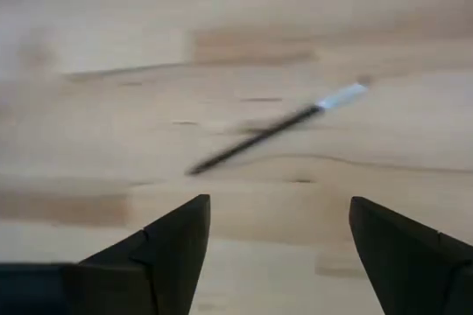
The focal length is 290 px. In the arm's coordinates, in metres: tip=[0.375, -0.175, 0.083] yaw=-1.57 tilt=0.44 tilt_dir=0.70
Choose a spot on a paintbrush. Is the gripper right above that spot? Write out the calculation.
Paintbrush: at (342, 97)
Where the gripper would land: (308, 182)
Gap right in the picture ≈ 0.022 m
Gap up in the picture ≈ 0.057 m
Picture right, in the arm's axes = (cos(yaw), sin(yaw)) = (cos(-1.57), sin(-1.57)) = (0.001, -1.000)
Picture up, in the arm's axes = (-sin(yaw), cos(yaw)) = (1.000, 0.001)
Move = gap right × picture right + gap up × picture up = 0.022 × (0.001, -1.000) + 0.057 × (1.000, 0.001) = (0.057, -0.022) m
Goal = tip + move = (0.375, -0.175) + (0.057, -0.022) = (0.432, -0.197) m
Length of the move = √(0.057² + (-0.022)²) = 0.061 m
Lined up (within 0.02 m)? 0.061 ≥ 0.02, so no
